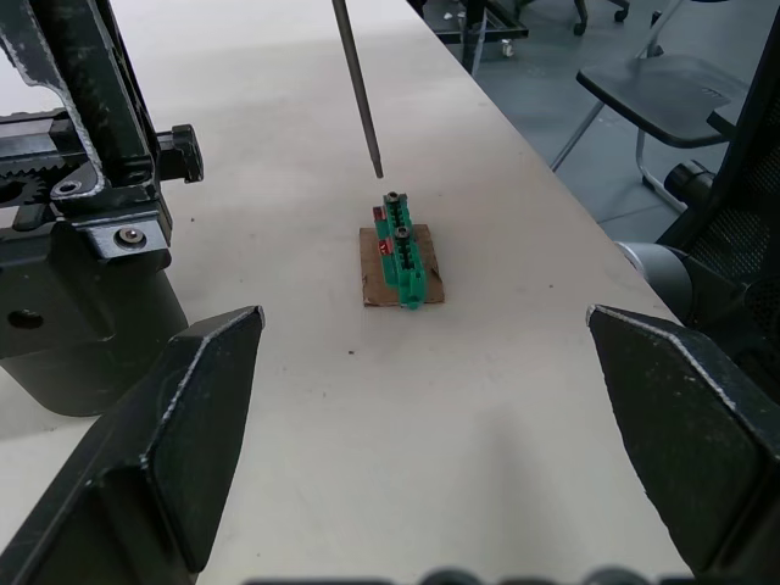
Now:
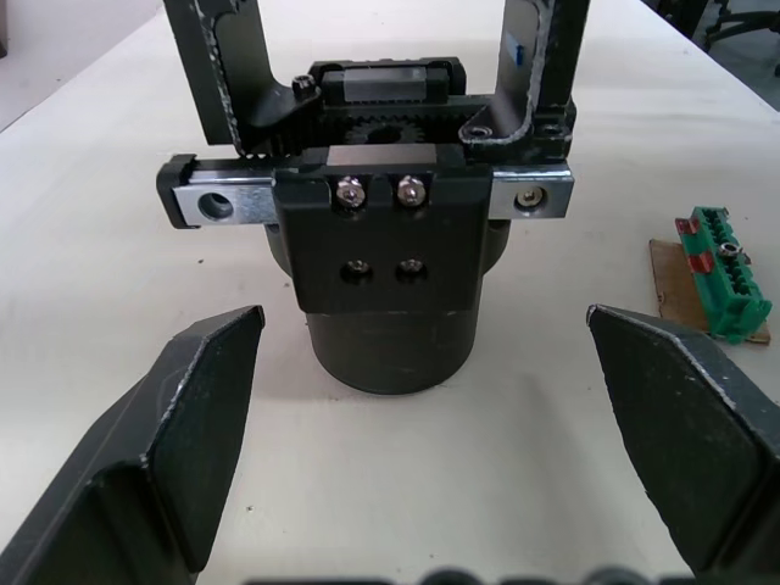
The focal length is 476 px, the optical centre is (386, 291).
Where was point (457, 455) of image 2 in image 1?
hidden
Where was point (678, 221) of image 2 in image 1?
[374, 209]
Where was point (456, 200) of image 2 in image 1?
[29, 257]
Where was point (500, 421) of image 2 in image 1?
hidden
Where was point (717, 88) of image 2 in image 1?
[448, 75]
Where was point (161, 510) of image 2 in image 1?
on the gripper
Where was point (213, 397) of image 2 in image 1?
on the gripper
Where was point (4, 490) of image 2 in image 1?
out of view
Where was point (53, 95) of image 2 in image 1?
out of view
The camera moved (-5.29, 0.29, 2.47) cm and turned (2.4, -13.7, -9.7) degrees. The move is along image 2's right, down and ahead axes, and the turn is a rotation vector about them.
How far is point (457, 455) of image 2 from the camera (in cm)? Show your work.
Match in image 1: hidden, so can't triangulate
Estimated depth ≈ 11.1 cm
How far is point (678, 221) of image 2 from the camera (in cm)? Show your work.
Match in image 1: (374, 209)
Lens distortion: small
Without the rotation = (374, 209) rotated by (-2.4, 13.7, 9.7) degrees = (501, 236)
Disparity in x = 501 − 678 = -177 px
Pixels from centre = 501 − 386 = 115 px
Depth = (focal length × move right − pixels from centre × move ahead) / disparity = (476 × (-5.29) − 115 × 2.47) / (-177) = (-2518.04 − 284.05) / (-177) = -2802.09 / (-177) = 15.8 cm
